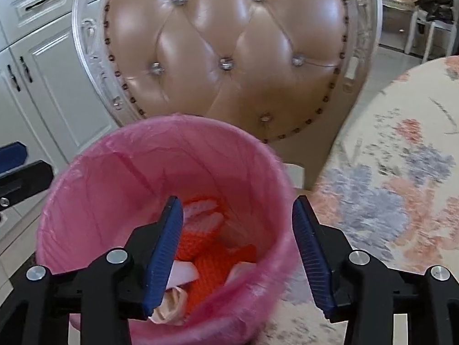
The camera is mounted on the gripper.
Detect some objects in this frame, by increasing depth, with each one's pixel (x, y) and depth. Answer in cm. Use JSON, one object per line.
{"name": "orange cloth", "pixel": [214, 265], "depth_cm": 31.8}
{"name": "white cabinet", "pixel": [58, 85], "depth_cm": 107.4}
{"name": "white stool", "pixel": [419, 16], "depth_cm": 179.7}

